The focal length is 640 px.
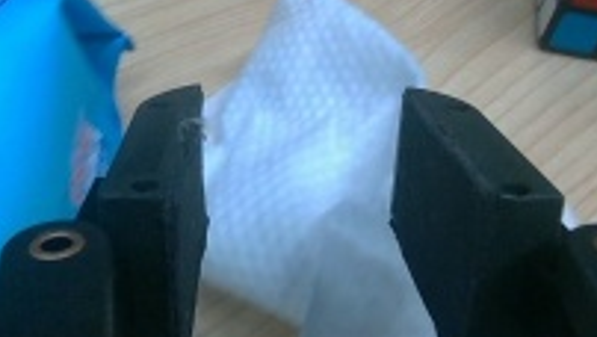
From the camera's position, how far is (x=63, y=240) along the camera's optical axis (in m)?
0.070

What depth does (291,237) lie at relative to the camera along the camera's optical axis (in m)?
0.138

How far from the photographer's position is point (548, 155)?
19.8cm

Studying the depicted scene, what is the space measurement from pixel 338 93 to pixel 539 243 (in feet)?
0.290

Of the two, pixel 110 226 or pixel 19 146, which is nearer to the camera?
pixel 110 226

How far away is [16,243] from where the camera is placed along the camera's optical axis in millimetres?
69

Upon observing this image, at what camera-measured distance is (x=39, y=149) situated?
0.116 meters

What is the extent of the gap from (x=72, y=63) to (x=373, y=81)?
72 mm

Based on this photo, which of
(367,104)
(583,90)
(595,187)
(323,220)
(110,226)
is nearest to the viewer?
(110,226)

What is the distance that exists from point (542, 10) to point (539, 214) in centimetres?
17.6

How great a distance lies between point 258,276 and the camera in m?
0.143

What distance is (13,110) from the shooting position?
0.112 meters

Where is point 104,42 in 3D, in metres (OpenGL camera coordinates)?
(-0.052, 0.034, -0.166)

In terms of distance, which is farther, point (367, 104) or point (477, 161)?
point (367, 104)

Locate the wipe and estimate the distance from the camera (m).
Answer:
[311, 134], 0.152 m

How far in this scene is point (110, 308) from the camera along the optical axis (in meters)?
0.061

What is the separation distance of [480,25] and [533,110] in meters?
0.042

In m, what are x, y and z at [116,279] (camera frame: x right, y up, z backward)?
(-0.021, -0.013, -0.075)
